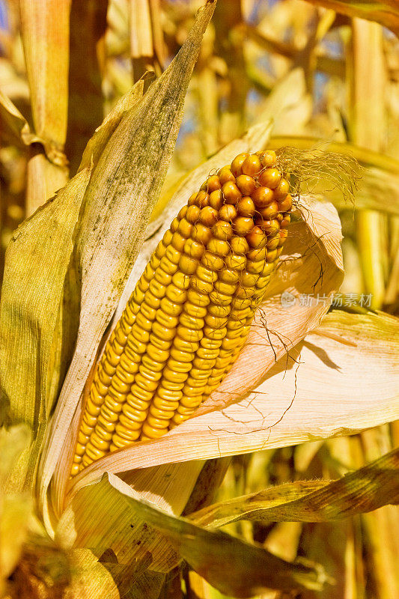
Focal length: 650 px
A ruler laid along the corn cob would read about 16.5 centimeters.
The real width of the corn cob is roughly 5.3 centimeters.
In this image, the depth of the dried leaf located at (182, 197) is roughly 33.6 centimeters.
